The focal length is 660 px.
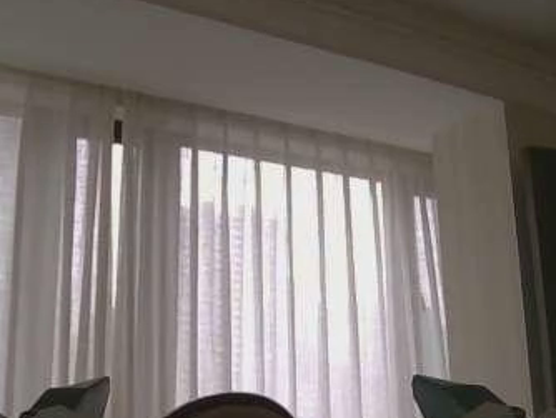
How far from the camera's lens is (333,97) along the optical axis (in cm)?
271.8

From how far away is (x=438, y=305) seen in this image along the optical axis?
350.3 centimetres

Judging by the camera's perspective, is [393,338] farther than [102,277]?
Yes

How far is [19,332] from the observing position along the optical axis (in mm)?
2382

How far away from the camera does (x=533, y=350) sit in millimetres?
2453

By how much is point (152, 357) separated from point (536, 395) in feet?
4.816

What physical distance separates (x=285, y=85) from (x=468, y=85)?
0.709m

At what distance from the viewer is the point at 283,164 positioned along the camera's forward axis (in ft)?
10.550

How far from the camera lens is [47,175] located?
2578mm

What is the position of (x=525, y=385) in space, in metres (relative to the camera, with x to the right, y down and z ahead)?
(0.912, 0.655, 2.461)

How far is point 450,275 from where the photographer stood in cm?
285.1

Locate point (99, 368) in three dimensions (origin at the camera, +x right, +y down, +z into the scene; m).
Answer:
(-0.668, 0.600, 2.397)

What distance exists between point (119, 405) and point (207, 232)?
0.864 m

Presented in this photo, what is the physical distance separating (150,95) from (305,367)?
1417 mm

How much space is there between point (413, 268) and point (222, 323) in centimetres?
117.0

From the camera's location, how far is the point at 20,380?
234.5 centimetres

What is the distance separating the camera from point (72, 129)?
2679 millimetres

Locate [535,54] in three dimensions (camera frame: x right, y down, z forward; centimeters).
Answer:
(106.2, -63.7, 282.3)

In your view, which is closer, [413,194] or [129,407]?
[129,407]

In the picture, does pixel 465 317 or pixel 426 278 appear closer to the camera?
pixel 465 317

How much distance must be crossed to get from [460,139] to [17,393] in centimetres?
208.0
